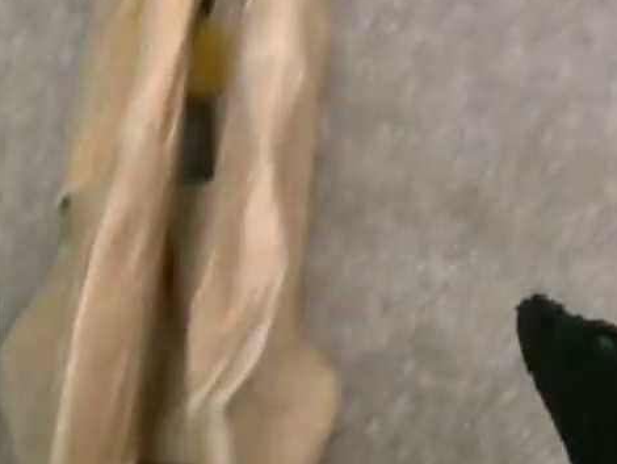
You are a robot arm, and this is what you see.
<question>Any idea how far the point at (389, 434) is from the carpet at (559, 69)? (in m) Roughly is fine. Number only.</question>
<answer>0.11</answer>
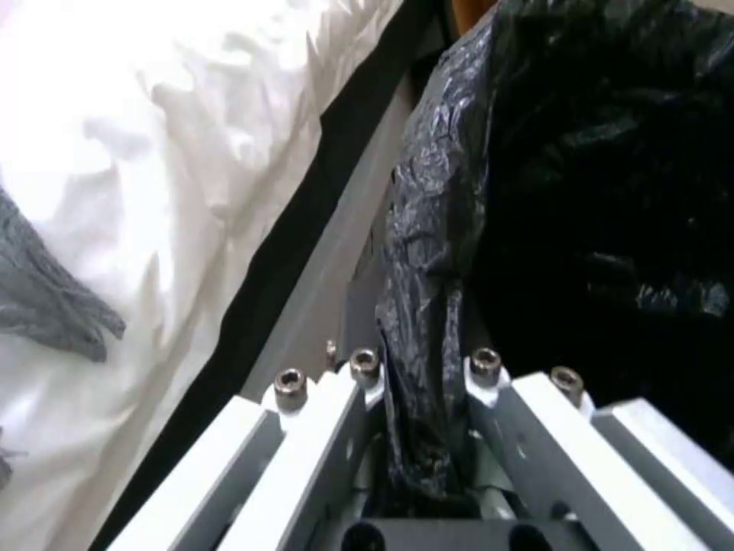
<question>Any idea how far the black bag at (596, 192) is from the point at (219, 47)? (in m) Roughly is fine. Number only.</question>
<answer>0.41</answer>
